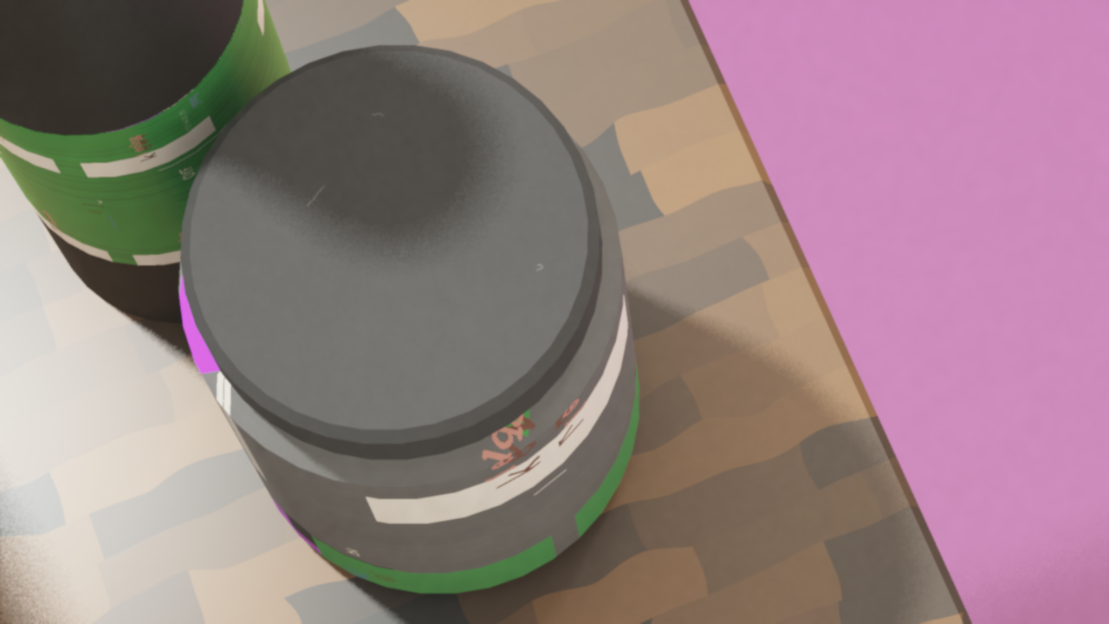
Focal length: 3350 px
More than 320 millimeters between the camera and point x=51, y=0? Write 1 for yes and 0 for no.
1
Tell me whether point x=840, y=530 is closer to the camera than the jar located at x=414, y=315. Write 1 for yes and 0 for no.
0
what depth is point x=775, y=361 at
[millimeters] No need to be exact. Just the number.
706
How much more remote from the camera is point x=787, y=159 than point x=297, y=163 (millimeters)? No need to be exact. Just the number.
894
Farther one, point x=760, y=451 or point x=1086, y=251?
point x=1086, y=251
